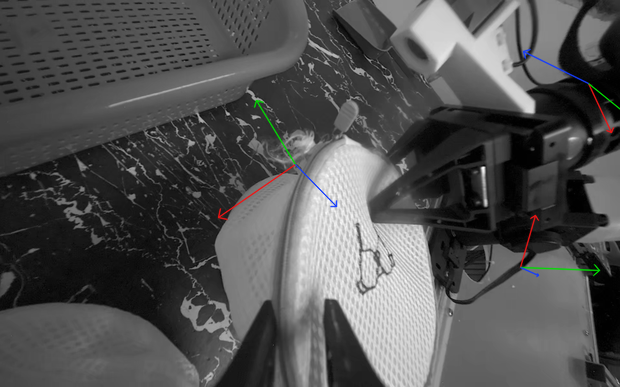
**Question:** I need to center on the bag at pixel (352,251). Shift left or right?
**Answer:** From what I can see, right.

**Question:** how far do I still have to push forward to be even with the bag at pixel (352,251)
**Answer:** 3.3cm ahead.

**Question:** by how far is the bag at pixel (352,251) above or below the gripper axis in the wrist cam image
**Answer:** The bag at pixel (352,251) is 0.3cm up.

